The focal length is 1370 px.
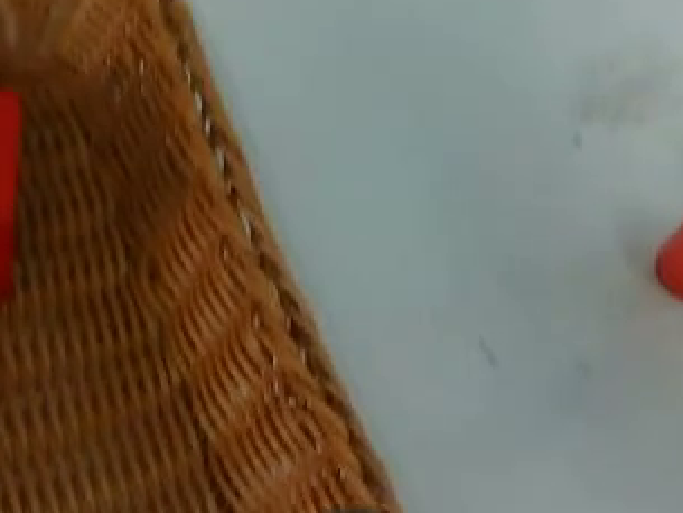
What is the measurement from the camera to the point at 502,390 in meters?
0.499

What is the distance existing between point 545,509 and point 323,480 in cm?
10.3

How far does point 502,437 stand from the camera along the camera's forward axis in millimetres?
489

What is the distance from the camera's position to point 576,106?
1.905 ft

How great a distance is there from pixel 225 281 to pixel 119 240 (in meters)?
0.059

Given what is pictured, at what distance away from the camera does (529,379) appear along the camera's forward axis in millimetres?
504

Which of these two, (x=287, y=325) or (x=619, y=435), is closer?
(x=287, y=325)

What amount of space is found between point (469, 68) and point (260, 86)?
0.302 ft

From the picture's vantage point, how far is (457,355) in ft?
1.649

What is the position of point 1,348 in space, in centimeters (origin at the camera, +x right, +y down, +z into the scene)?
(-10.9, 2.9, 44.7)

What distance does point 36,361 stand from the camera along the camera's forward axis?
1.470 feet

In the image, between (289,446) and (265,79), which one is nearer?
(289,446)

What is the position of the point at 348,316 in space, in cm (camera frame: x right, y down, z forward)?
(0.2, 2.2, 50.1)

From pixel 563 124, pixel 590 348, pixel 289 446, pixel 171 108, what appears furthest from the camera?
pixel 563 124

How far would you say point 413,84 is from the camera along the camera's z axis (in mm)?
567

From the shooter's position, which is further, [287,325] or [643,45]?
[643,45]

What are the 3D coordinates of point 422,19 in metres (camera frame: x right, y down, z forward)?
(0.035, -0.102, 0.588)

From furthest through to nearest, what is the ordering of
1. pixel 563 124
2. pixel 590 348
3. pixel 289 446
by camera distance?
pixel 563 124
pixel 590 348
pixel 289 446

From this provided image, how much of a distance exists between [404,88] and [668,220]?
121 millimetres

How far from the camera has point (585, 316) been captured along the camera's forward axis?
52.4 centimetres

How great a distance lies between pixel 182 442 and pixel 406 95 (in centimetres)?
19.0

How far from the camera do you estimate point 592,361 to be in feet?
1.687

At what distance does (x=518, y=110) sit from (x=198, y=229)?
17.9cm
